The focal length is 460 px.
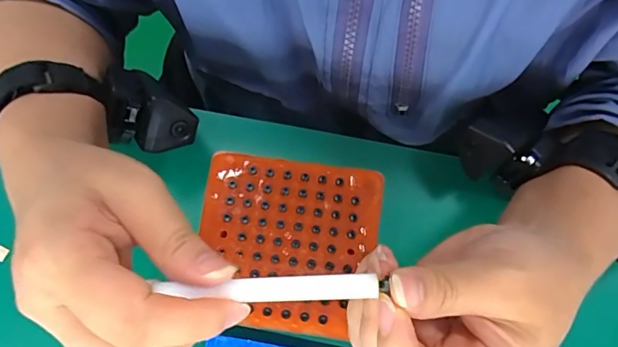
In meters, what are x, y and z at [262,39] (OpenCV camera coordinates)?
(-0.028, -0.081, 0.277)

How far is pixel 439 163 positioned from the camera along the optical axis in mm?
311

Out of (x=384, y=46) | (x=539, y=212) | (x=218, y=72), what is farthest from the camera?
(x=218, y=72)

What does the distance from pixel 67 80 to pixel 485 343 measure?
0.774 ft

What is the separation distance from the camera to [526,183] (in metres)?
0.261

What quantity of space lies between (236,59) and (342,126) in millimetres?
92

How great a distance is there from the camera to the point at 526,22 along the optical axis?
23.3 cm

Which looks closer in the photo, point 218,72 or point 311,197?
point 311,197

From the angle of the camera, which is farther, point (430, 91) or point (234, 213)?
point (430, 91)

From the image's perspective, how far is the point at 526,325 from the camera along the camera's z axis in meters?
0.171

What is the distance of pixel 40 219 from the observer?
159 mm

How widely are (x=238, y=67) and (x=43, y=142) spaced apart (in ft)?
0.462

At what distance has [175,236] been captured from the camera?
0.553 ft

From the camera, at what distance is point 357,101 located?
0.289 m

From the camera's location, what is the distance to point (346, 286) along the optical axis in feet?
0.526

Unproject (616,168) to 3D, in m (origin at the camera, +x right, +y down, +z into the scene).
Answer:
(0.160, -0.003, 0.237)

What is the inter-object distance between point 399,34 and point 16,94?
20.0cm

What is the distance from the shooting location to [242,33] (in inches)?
10.73

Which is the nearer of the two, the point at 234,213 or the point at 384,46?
the point at 234,213

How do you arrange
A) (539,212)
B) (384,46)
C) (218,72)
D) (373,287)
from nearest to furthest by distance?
(373,287)
(539,212)
(384,46)
(218,72)

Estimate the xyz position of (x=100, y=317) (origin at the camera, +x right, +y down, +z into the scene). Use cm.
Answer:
(-6.5, 4.4, 14.1)

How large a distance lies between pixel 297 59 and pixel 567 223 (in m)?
0.183

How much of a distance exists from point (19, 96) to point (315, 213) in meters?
0.159
